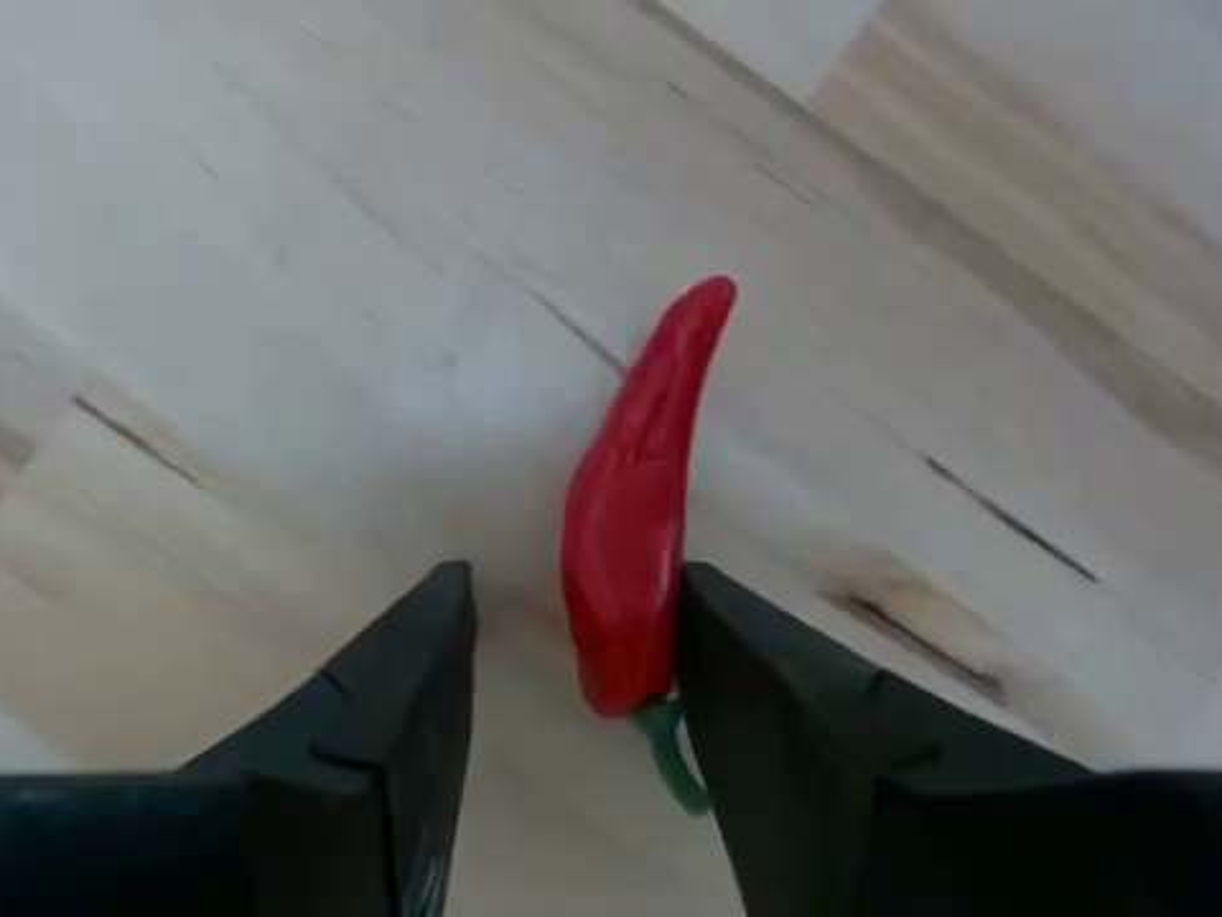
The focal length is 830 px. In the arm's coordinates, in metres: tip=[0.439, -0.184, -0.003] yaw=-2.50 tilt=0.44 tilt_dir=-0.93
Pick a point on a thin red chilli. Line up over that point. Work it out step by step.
Thin red chilli: pixel (637, 510)
Where the gripper would land: (573, 604)
Offset right in the picture ≈ 0.007 m
Offset up in the picture ≈ 0.012 m
Picture right, in the arm's axes = (cos(yaw), sin(yaw)) = (cos(-2.50), sin(-2.50)) = (-0.801, -0.598)
Picture up, in the arm's axes = (-sin(yaw), cos(yaw)) = (0.598, -0.801)
Move = offset right · picture right + offset up · picture up = 0.007 · (-0.801, -0.598) + 0.012 · (0.598, -0.801) = (0.002, -0.014) m
Goal = tip + move = (0.439, -0.184) + (0.002, -0.014) = (0.441, -0.198) m
Length of the move = √(0.002² + (-0.014)²) = 0.014 m
Already lined up (within 0.02 m)? 0.014 < 0.02, so yes
